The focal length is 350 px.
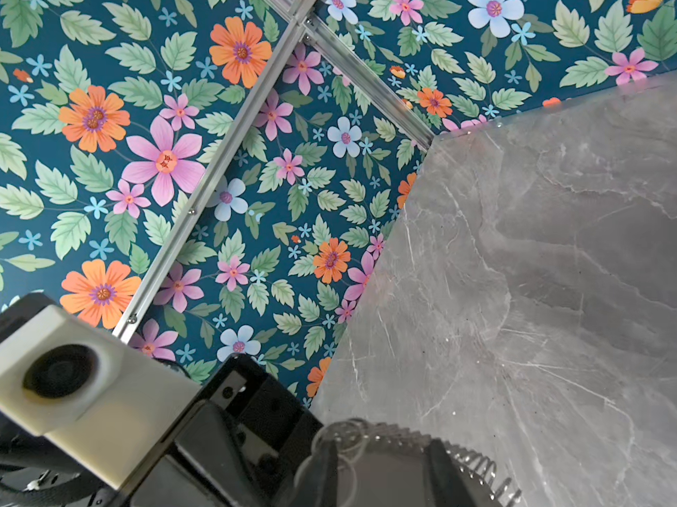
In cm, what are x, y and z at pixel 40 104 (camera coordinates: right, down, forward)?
(-47.9, -22.7, 63.0)

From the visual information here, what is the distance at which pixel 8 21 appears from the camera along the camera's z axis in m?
0.61

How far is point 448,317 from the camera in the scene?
54.6cm

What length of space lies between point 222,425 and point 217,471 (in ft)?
0.07

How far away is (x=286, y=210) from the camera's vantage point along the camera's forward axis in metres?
0.80

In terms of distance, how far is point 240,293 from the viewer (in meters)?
0.78

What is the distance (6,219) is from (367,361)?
25.31 inches

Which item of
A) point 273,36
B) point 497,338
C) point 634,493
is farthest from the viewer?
point 273,36

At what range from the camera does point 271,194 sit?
2.581ft

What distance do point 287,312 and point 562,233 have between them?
0.59 m

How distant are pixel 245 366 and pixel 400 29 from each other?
65.2 centimetres

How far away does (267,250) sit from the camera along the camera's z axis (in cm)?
79.6

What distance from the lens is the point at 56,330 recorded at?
0.452ft

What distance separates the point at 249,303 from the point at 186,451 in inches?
25.53

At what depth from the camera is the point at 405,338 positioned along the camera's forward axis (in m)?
0.61

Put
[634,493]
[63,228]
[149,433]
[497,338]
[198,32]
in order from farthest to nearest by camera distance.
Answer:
[198,32] → [63,228] → [497,338] → [634,493] → [149,433]

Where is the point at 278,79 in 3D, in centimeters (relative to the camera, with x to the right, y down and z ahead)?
(-12.1, -34.9, 76.6)

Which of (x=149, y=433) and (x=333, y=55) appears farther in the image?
(x=333, y=55)

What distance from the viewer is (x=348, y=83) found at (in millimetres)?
826

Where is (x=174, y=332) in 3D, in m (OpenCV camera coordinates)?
(-0.325, 0.151, 0.741)

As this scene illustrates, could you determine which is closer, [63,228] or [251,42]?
[63,228]

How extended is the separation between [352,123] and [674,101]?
23.63 inches

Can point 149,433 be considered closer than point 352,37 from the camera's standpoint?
Yes
